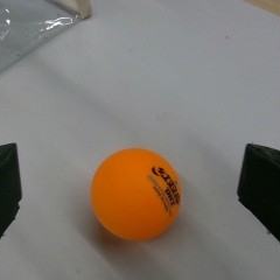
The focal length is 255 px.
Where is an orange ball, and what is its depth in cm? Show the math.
Position in the image: (135, 194)
Opposite edges: (135, 148), (135, 241)
Span in pixels = 241 - 148 = 93 px
Actual span ≈ 3.8 cm
Depth = focal length * actual span / span in pixels = 255 * 3.8 / 93 = 10.4 cm
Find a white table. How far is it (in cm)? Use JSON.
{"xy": [223, 87], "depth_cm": 16.7}
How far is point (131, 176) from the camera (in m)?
0.098
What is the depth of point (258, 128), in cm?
15.0
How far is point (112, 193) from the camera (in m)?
0.100
